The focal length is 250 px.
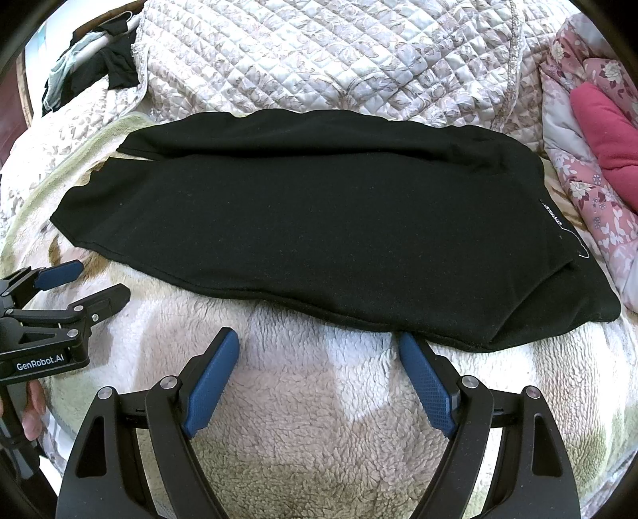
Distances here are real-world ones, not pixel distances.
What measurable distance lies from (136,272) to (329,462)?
0.169 metres

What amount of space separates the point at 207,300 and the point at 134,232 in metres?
0.110

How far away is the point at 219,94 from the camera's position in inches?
14.44

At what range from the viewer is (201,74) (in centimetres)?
34.0

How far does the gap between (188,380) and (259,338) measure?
0.047 metres

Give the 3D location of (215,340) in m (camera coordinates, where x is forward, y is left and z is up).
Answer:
(0.096, 0.044, -0.031)

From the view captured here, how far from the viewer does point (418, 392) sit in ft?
0.274

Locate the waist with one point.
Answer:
[556,217]

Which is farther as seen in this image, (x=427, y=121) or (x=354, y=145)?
(x=427, y=121)

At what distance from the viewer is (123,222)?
173 millimetres

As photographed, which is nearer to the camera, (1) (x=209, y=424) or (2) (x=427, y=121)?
(1) (x=209, y=424)

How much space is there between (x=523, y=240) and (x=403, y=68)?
32.8 cm

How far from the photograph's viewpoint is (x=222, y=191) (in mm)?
190

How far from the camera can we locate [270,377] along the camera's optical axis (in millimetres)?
102

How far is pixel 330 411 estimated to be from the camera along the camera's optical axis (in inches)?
3.60

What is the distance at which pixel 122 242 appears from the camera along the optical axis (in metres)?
0.155

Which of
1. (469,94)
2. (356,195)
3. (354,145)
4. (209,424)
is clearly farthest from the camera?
(469,94)

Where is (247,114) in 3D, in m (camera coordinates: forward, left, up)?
(0.353, 0.120, 0.265)
